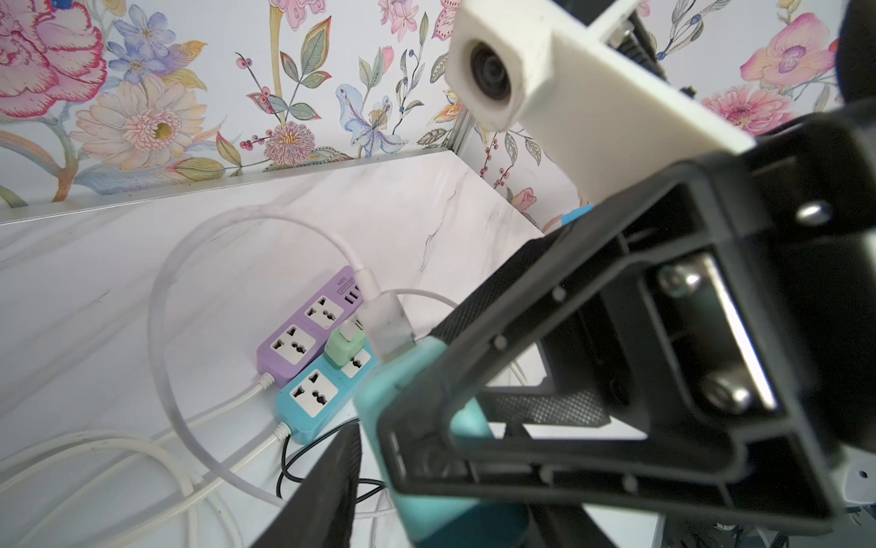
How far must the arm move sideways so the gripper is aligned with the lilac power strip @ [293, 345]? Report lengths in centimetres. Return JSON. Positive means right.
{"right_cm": -15.1}
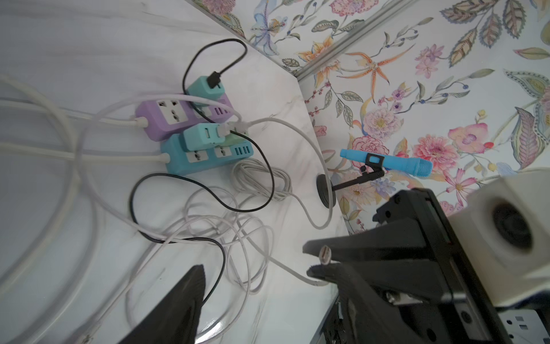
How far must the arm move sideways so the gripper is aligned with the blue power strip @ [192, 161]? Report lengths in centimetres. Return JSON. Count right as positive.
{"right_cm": -11.1}
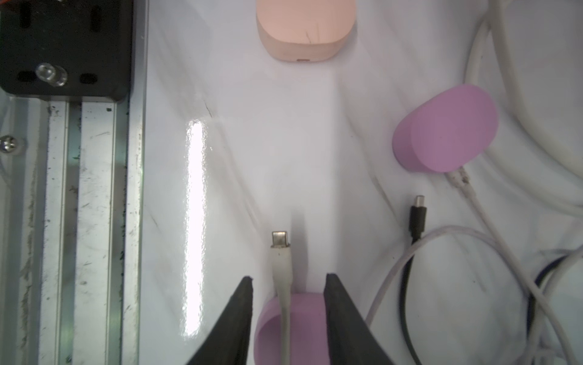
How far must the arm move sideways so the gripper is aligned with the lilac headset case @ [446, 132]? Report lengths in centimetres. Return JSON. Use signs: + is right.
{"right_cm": 9.2}
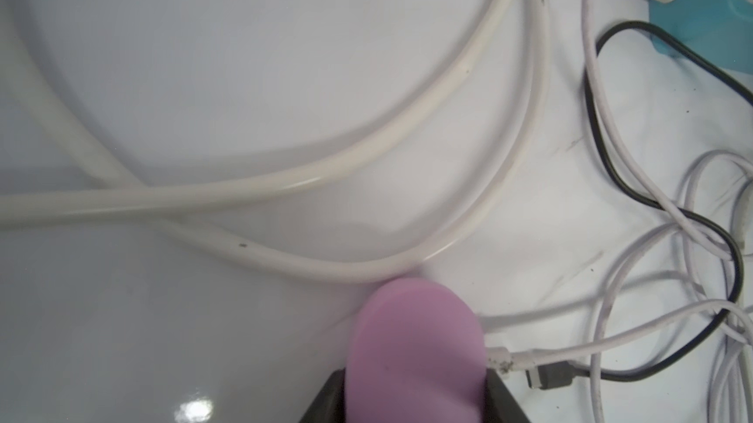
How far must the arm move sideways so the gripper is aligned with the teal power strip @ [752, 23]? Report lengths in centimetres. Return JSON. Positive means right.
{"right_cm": 15.8}
